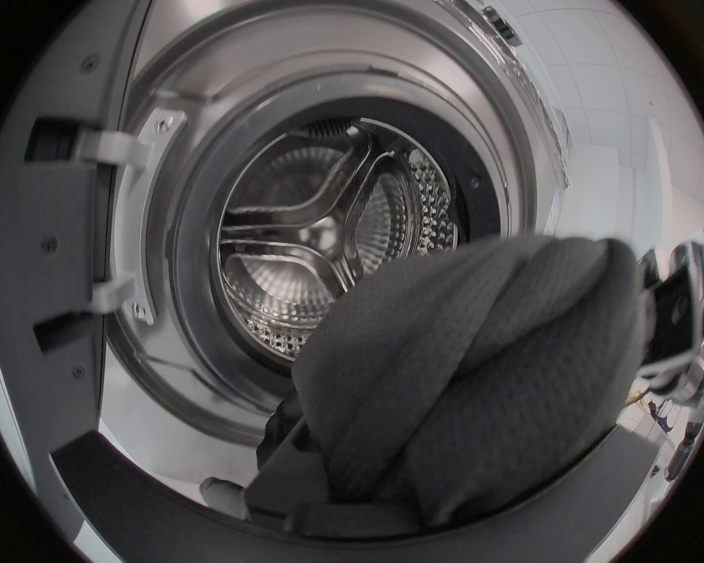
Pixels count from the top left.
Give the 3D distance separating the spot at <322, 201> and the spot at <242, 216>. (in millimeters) 162 mm
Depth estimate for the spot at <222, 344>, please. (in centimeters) 12.7 cm
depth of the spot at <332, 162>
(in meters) 0.359 m
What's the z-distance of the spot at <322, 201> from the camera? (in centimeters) 36.1 cm
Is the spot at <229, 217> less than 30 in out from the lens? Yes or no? yes
